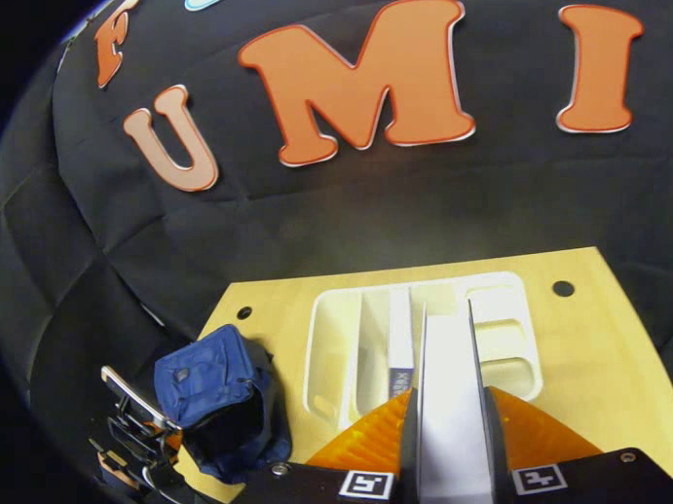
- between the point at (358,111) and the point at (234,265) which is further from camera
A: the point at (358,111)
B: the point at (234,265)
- B: the point at (234,265)
